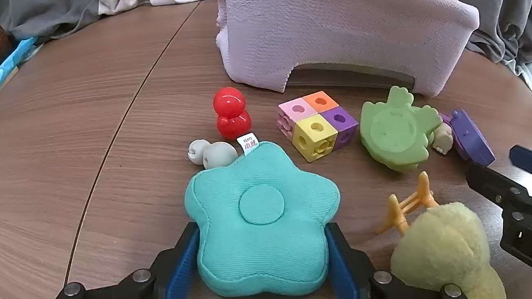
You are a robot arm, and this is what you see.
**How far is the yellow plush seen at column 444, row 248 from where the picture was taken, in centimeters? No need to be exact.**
7

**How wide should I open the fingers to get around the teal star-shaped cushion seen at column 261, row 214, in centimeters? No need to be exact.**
6

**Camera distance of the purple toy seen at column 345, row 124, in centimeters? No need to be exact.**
15

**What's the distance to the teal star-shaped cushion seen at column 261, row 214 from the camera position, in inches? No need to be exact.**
4

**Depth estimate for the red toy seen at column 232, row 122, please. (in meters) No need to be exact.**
0.15

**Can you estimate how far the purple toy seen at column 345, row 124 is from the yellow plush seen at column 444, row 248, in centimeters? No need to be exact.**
10

